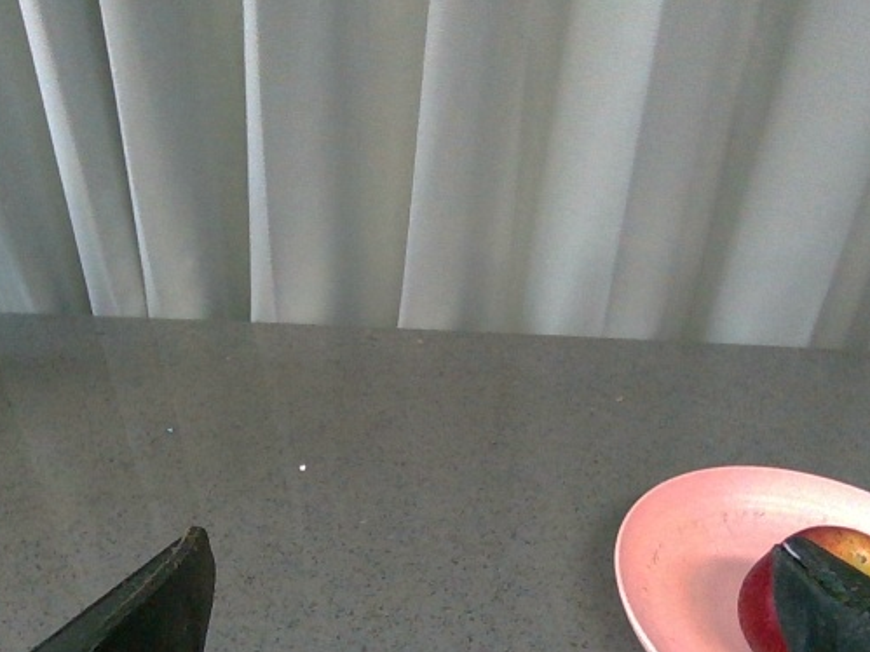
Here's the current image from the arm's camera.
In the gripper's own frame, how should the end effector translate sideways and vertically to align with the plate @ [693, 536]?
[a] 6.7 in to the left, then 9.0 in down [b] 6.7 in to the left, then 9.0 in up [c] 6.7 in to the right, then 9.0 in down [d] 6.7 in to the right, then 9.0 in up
[c] 6.7 in to the right, then 9.0 in down
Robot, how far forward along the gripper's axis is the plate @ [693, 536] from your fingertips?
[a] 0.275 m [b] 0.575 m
[a] 0.275 m
